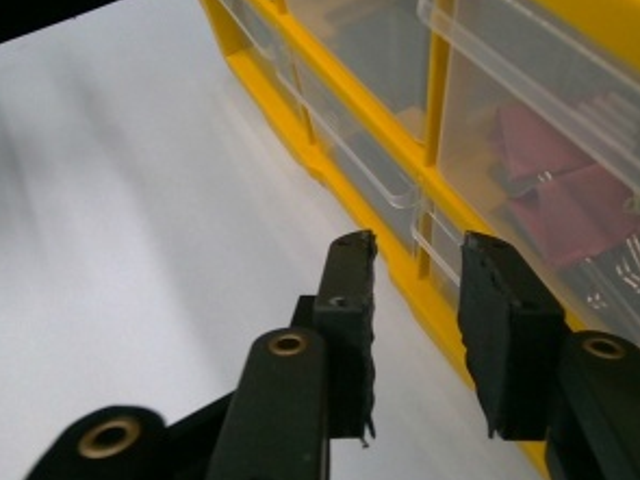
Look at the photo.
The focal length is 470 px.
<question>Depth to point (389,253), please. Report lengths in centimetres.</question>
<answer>27.0 cm.</answer>
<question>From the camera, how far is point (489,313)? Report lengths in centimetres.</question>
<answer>8.2 cm.</answer>
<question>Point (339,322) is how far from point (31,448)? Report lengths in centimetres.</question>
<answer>27.2 cm.</answer>
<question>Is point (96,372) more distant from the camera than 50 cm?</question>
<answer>No.</answer>
